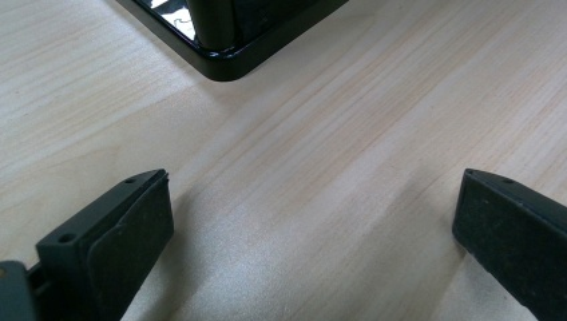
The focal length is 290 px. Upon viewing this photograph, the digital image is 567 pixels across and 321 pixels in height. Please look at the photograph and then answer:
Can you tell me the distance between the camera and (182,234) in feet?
0.315

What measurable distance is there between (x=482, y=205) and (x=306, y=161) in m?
0.056

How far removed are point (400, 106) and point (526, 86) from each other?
0.191 feet

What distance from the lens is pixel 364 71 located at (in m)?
0.128

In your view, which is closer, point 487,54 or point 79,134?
point 79,134

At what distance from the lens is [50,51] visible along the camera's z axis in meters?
0.131

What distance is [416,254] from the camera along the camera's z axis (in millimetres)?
94

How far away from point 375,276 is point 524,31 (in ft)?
0.466

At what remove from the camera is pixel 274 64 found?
0.129 metres

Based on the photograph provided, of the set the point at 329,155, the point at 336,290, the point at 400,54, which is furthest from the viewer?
the point at 400,54

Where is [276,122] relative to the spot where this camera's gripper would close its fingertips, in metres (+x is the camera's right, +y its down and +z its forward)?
(-0.013, -0.023, 0.002)

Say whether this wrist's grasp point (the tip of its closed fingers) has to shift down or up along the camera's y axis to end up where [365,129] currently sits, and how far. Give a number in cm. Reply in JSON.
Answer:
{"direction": "up", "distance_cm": 2.0}

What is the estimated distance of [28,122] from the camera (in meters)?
0.114

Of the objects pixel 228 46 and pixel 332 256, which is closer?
pixel 332 256

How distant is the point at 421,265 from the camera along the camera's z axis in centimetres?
9.2

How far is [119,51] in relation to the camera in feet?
0.431

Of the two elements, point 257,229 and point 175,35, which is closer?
point 257,229

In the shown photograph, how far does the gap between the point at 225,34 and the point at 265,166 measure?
2.09 inches

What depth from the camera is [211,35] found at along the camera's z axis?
11.0 centimetres

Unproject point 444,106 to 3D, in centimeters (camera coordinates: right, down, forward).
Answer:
(6.7, -2.3, 12.0)

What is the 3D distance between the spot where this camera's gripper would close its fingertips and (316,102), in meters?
0.032

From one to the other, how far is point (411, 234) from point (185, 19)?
0.124 metres

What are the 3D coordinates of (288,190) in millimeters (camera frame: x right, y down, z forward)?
(1, 11, 103)

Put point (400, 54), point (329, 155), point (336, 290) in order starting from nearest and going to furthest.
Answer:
point (336, 290) → point (329, 155) → point (400, 54)

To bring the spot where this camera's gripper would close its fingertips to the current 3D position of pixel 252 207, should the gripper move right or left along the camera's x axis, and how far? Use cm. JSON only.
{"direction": "left", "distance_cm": 2.1}

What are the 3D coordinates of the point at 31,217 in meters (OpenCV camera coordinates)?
(-0.086, 0.019, 0.098)

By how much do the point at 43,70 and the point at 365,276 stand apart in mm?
155
